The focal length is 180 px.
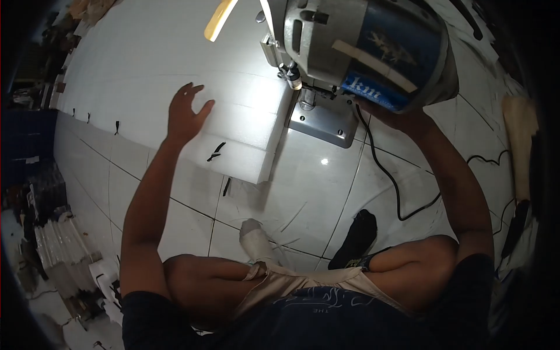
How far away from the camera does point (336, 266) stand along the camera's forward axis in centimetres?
52.0

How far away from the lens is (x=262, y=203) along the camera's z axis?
57.6cm

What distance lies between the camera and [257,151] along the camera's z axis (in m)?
0.420

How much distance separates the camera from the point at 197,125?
0.359 meters

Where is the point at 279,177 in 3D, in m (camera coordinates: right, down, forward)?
(0.029, 0.003, 0.553)

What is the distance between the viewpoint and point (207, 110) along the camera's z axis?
366 millimetres

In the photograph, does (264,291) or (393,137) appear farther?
(393,137)

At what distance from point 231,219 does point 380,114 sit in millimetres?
546

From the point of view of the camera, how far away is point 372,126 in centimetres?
47.7

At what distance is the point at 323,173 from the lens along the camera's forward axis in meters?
0.528

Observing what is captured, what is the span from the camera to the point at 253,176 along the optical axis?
1.413 ft

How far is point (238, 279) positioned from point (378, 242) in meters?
0.475

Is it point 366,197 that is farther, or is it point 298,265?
point 298,265

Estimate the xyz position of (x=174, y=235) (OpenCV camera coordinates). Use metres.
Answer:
(-0.407, 0.250, 0.661)

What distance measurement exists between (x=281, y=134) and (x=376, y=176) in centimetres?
32.4

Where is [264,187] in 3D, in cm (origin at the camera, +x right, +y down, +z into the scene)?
(-1.6, 3.3, 56.7)

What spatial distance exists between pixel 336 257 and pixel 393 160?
36.7 cm

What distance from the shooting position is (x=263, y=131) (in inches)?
16.01

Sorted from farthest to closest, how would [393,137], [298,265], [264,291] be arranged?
[298,265] > [393,137] > [264,291]

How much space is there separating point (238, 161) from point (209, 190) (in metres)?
0.237

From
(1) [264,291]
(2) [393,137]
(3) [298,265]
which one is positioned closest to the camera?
(1) [264,291]

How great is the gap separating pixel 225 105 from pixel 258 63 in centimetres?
14.1
